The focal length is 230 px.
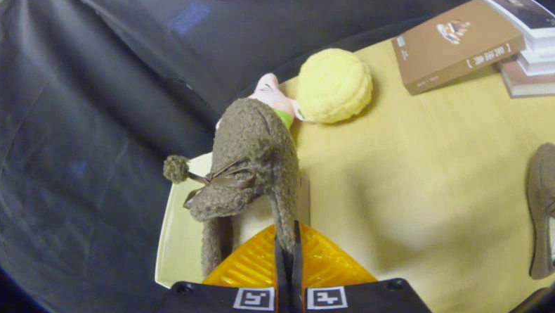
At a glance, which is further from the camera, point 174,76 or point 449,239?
point 174,76

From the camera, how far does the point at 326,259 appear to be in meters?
0.10

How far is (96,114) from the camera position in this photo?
1.902 ft

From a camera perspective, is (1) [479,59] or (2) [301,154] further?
(2) [301,154]

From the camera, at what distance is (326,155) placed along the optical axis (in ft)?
1.44

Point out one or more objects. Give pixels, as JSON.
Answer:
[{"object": "shoe", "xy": [552, 209]}]

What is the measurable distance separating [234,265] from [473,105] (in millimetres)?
432

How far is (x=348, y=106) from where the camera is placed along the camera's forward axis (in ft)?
1.27

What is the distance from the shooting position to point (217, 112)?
922 millimetres

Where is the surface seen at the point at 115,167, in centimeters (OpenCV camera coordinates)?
(-53.5, 5.4, 62.7)

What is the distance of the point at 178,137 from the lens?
2.693 feet

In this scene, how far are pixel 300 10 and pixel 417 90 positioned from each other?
0.43 meters

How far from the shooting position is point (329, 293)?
7.1 centimetres

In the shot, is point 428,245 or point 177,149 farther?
point 177,149

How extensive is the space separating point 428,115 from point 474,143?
104 millimetres

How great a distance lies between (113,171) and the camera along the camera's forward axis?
2.036 ft

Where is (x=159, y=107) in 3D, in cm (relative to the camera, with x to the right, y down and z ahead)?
(-43.7, -19.7, 75.4)

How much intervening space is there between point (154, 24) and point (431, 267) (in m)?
1.00
